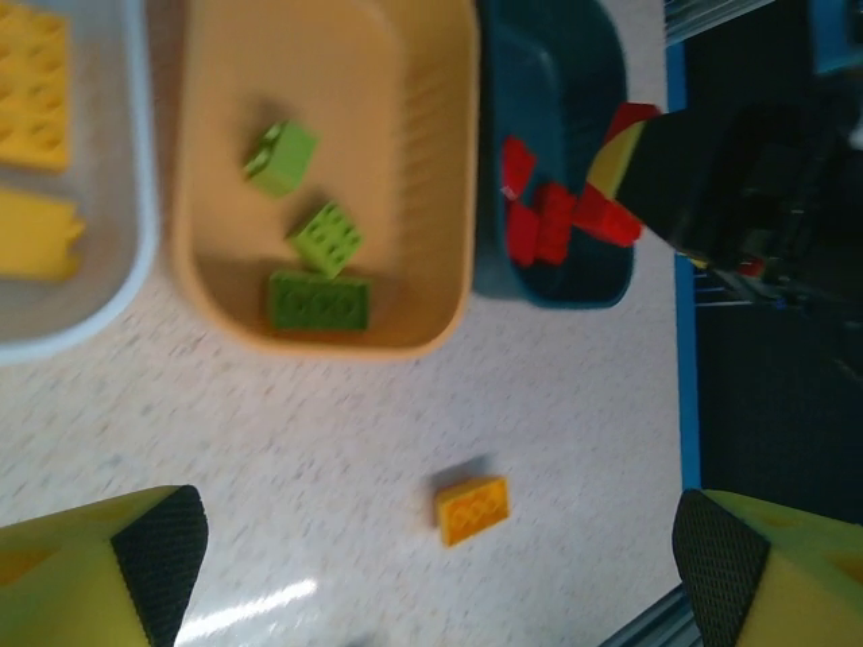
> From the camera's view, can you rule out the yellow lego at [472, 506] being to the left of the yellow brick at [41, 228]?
yes
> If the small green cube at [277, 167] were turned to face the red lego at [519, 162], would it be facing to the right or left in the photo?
right
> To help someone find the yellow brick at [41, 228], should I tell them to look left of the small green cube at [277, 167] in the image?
yes
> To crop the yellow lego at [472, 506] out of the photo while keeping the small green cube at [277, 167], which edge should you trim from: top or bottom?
bottom
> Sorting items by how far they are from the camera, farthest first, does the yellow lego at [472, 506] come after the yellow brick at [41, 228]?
no
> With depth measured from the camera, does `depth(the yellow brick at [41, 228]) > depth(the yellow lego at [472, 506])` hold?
no
